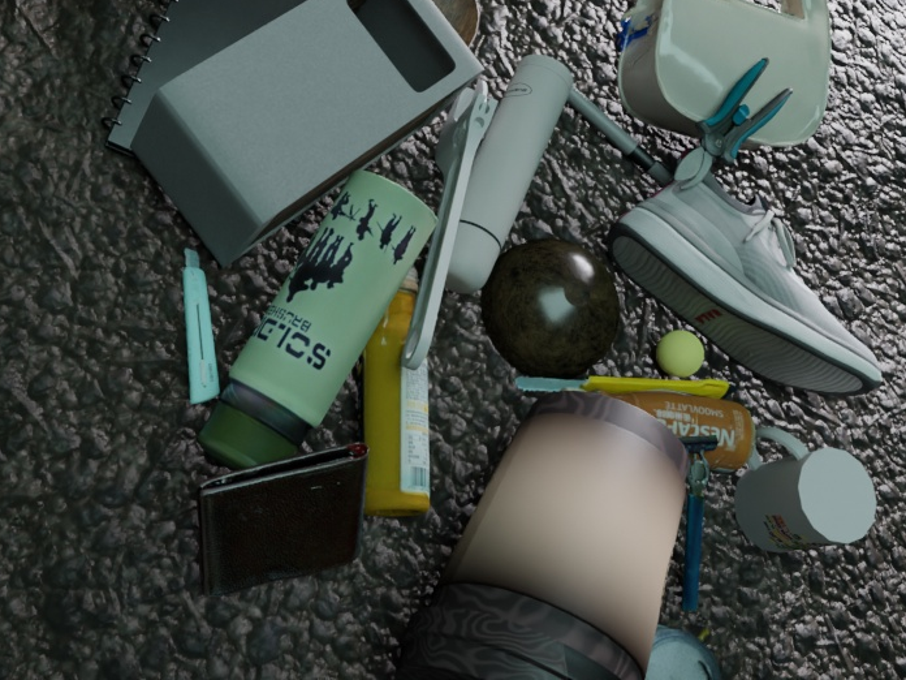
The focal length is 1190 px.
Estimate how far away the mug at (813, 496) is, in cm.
98.7
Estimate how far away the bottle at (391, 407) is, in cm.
90.6
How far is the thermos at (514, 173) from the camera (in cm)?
100.5
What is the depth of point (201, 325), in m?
0.88
